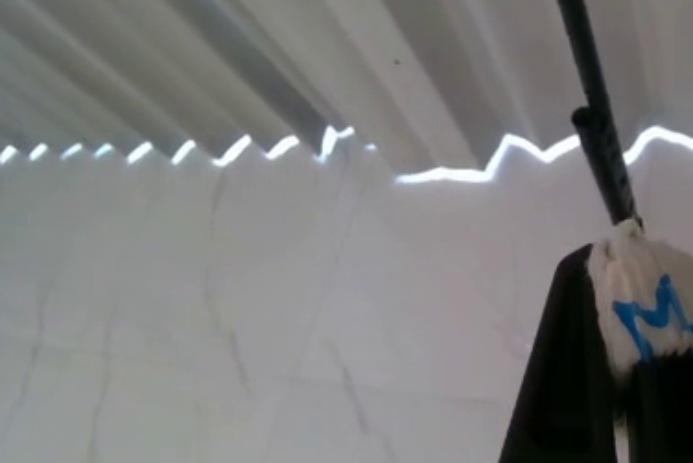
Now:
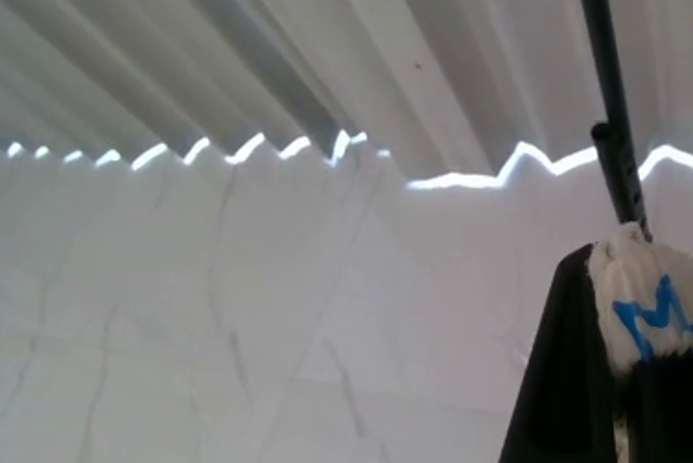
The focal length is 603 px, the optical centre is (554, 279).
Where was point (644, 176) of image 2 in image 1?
[632, 158]
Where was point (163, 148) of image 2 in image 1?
[153, 151]
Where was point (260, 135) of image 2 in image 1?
[247, 137]
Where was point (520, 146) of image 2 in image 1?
[506, 138]
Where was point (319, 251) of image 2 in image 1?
[313, 248]
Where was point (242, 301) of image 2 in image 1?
[239, 302]
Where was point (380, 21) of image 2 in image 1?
[359, 12]
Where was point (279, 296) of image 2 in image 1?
[275, 295]
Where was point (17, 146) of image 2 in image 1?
[11, 150]
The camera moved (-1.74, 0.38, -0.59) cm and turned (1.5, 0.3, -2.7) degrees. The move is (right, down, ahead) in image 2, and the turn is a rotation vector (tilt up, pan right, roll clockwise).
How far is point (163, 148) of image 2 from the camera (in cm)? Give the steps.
Match in image 1: (153, 151)
Lens distortion: small
Without the rotation = (153, 151) rotated by (-1.5, -0.3, 2.7) degrees = (157, 148)
Parallax in x = 157 - 163 = -6 px, too small to triangulate
Estimated depth ≈ 187.9 cm
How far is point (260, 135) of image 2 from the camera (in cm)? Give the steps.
Match in image 1: (247, 137)
Lens distortion: small
Without the rotation = (247, 137) rotated by (-1.5, -0.3, 2.7) degrees = (252, 139)
Parallax in x = 252 - 260 = -8 px, too small to triangulate
Estimated depth ≈ 178.1 cm
